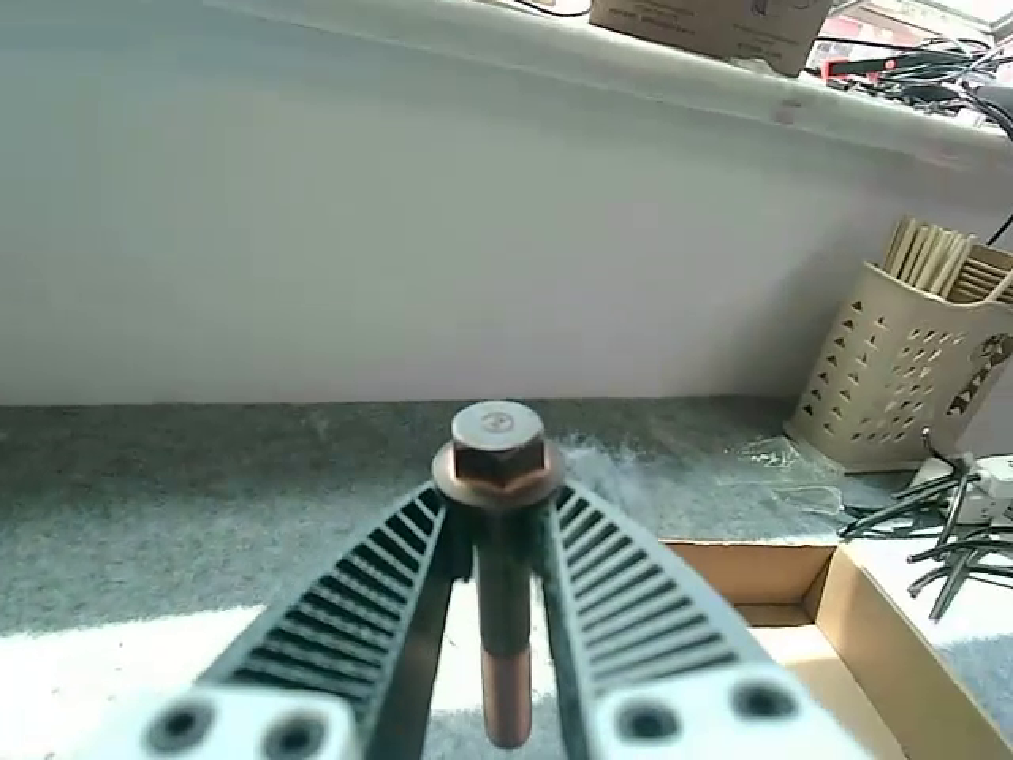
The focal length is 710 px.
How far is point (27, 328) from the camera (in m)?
0.412
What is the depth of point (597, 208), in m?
0.503
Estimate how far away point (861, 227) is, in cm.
60.5
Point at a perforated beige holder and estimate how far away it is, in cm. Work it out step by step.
Location: (912, 360)
Edges: (859, 470), (941, 299)
Size in the image = √((941 − 859)² + (470 − 299)²) = 190 px
Actual size ≈ 15.5 cm
Depth = focal length × actual size ÷ size in the image = 710 × 15.5 ÷ 190 = 57.9 cm
